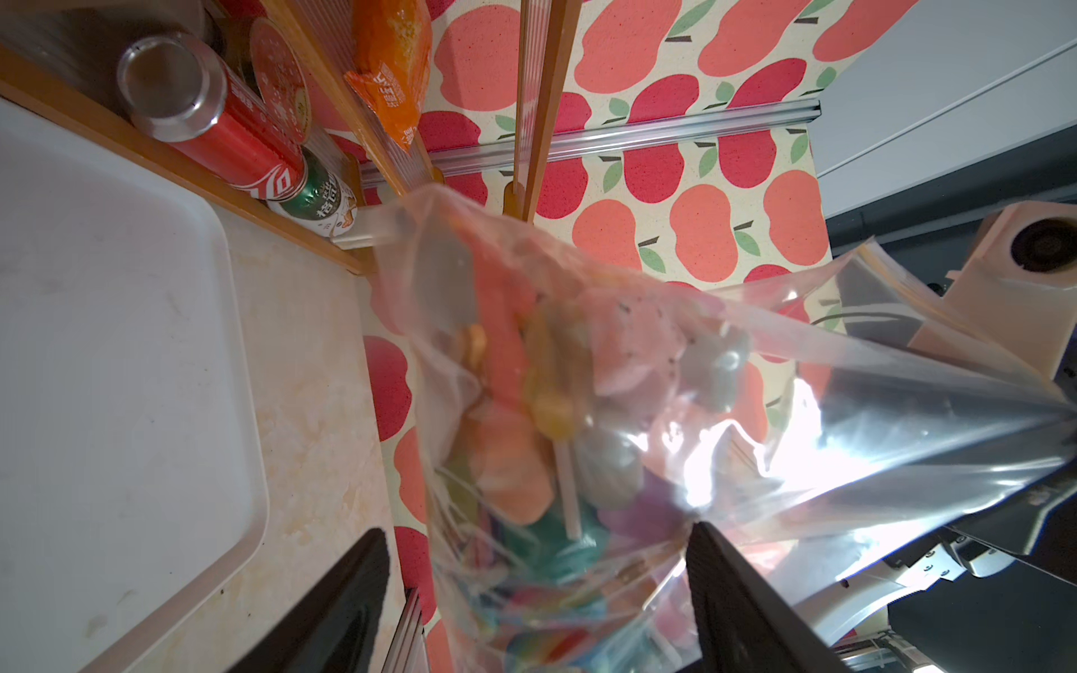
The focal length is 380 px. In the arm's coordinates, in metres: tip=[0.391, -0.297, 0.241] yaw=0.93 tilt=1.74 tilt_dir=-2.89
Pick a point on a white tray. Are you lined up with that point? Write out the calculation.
White tray: at (136, 498)
Spot straight below the gripper: (531, 542)
Offset right in the image ≈ -0.065 m
Offset up in the image ≈ 0.132 m
Image right, in the arm's axes = (cos(yaw), sin(yaw)) = (cos(0.93), sin(0.93)) = (0.598, 0.802)
Image up, in the arm's axes = (-sin(yaw), cos(yaw)) = (-0.802, 0.598)
Move = offset right × image right + offset up × image up = -0.065 × (0.598, 0.802) + 0.132 × (-0.802, 0.598) = (-0.145, 0.027) m
New position = tip + move = (0.391, -0.297) + (-0.145, 0.027) = (0.246, -0.270) m
Distance to move = √((-0.145)² + 0.027²) = 0.147 m
Lined up (within 0.02 m)? 0.147 ≥ 0.02, so no
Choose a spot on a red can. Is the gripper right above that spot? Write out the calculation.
Red can: at (192, 106)
Spot straight below the gripper: (531, 542)
Offset right in the image ≈ -0.256 m
Offset up in the image ≈ 0.044 m
Image right, in the arm's axes = (cos(yaw), sin(yaw)) = (cos(0.93), sin(0.93)) = (0.598, 0.802)
Image up, in the arm's axes = (-sin(yaw), cos(yaw)) = (-0.802, 0.598)
Move = offset right × image right + offset up × image up = -0.256 × (0.598, 0.802) + 0.044 × (-0.802, 0.598) = (-0.188, -0.179) m
New position = tip + move = (0.391, -0.297) + (-0.188, -0.179) = (0.203, -0.476) m
Distance to move = √((-0.188)² + (-0.179)²) = 0.260 m
Lined up (within 0.02 m)? 0.260 ≥ 0.02, so no
